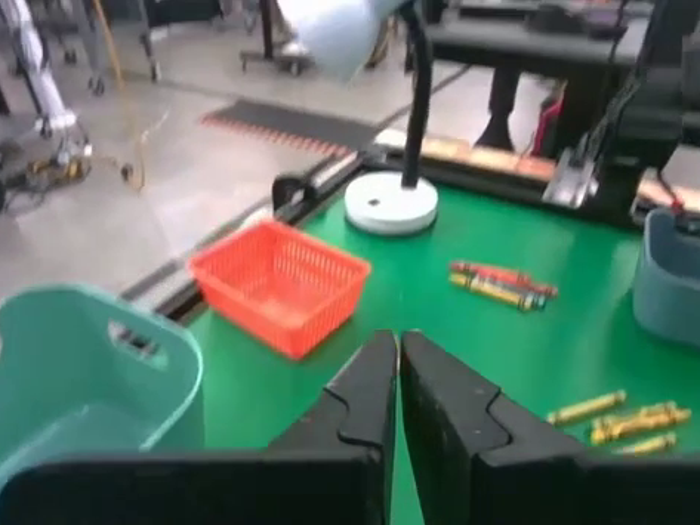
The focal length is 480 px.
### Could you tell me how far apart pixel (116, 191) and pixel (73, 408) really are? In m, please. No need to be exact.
2.48 m

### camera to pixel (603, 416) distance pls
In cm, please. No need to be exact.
39 cm

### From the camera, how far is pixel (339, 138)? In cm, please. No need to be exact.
314 cm

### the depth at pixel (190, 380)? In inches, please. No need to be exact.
13 in

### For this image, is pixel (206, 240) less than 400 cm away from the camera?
yep

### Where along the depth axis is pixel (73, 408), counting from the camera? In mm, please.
388 mm

